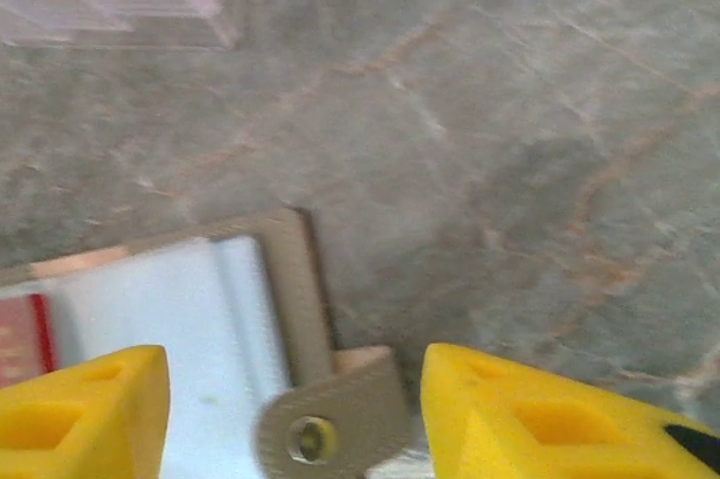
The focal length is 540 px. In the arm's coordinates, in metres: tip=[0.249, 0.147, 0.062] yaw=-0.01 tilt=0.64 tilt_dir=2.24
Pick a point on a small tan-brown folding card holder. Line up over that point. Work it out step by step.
Small tan-brown folding card holder: at (340, 422)
Going straight down, the gripper lands at: (376, 309)
Offset right in the image ≈ -0.003 m
Offset up in the image ≈ -0.021 m
Image right, in the arm's axes = (cos(yaw), sin(yaw)) = (cos(-0.01), sin(-0.01)) = (1.000, -0.010)
Image up, in the arm's axes = (-sin(yaw), cos(yaw)) = (0.010, 1.000)
Move = offset right × image right + offset up × image up = -0.003 × (1.000, -0.010) + (-0.021) × (0.010, 1.000) = (-0.003, -0.021) m
Target = tip + move = (0.249, 0.147) + (-0.003, -0.021) = (0.246, 0.126) m
Distance to move = √((-0.003)² + (-0.021)²) = 0.021 m
Already lined up (within 0.02 m)? 0.021 ≥ 0.02, so no
